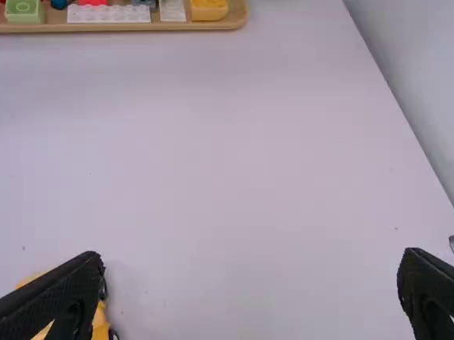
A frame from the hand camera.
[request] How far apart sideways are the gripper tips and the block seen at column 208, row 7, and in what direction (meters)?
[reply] Should be 0.06 meters to the left.
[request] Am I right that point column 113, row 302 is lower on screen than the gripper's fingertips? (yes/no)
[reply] Yes.
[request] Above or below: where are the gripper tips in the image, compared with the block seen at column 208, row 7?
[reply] The gripper tips appear below the block seen at column 208, row 7 in the image.
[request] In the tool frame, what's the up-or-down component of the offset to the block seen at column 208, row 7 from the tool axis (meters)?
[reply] Nudge it 0.07 meters up.
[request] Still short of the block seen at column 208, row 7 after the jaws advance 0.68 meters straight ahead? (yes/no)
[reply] No
